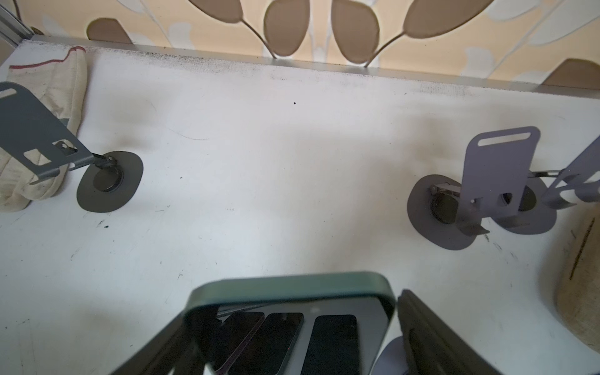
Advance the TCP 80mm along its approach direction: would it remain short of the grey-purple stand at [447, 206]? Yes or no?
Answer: yes
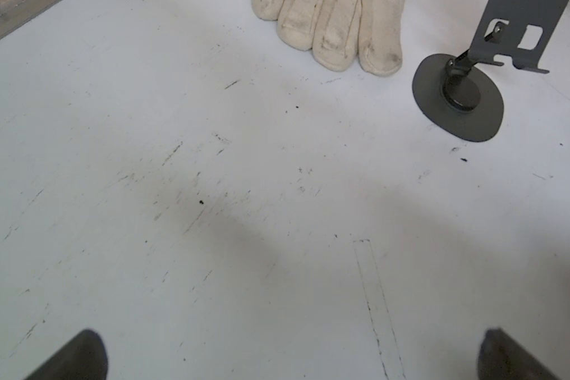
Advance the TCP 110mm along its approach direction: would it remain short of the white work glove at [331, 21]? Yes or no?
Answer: yes
